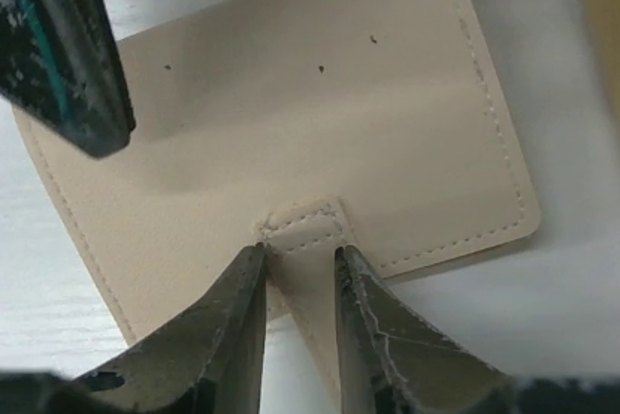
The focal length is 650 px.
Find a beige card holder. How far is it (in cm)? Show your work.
Location: (315, 93)
Endpoints: (69, 231), (495, 74)
Size in the image = √((495 - 69)² + (231 - 74)²) = 454 px
True size ≈ 10.5 cm
Depth = focal length · true size / size in the image = 650 · 10.5 / 454 = 15.0 cm
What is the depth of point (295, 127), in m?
0.144
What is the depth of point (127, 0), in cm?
17.4
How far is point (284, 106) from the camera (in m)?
0.143
